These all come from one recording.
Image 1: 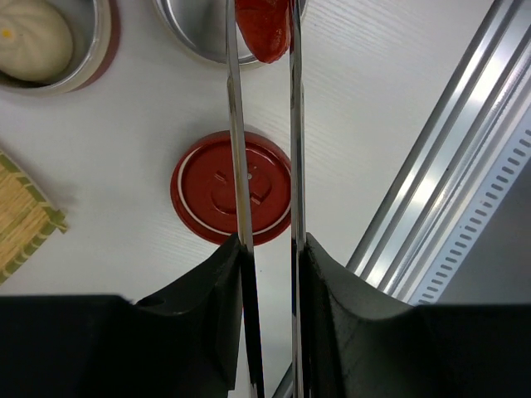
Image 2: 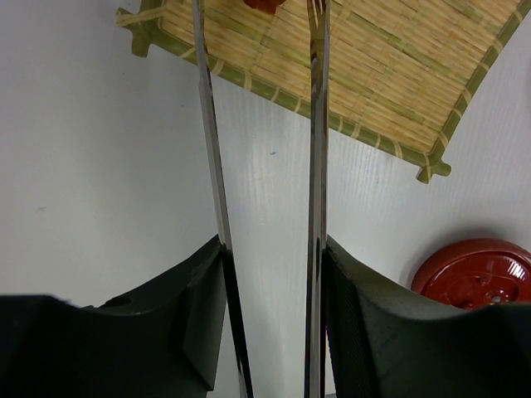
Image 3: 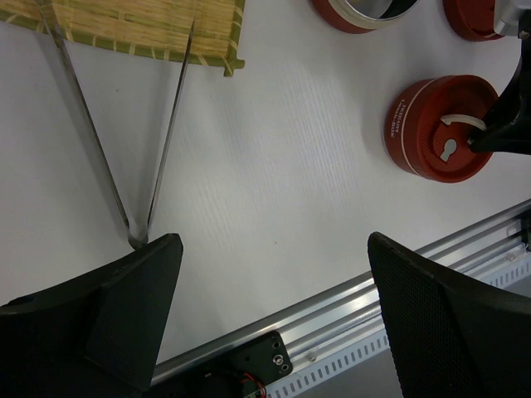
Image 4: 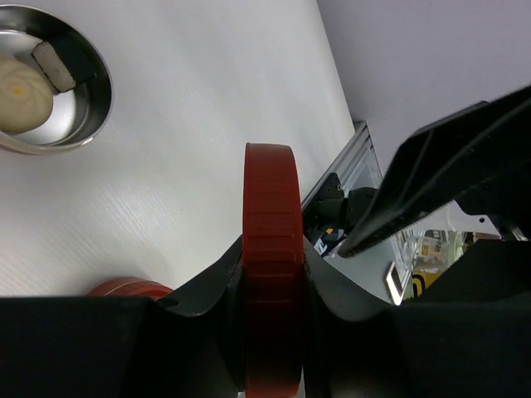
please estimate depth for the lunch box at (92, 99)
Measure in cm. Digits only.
32.0
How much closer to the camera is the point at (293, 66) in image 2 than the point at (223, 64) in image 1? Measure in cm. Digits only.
8.3
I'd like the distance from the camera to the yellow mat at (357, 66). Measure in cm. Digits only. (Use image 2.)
20.5
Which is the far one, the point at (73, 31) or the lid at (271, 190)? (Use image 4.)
point at (73, 31)
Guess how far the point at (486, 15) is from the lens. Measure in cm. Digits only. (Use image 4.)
57.0
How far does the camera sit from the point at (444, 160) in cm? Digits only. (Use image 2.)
25.3
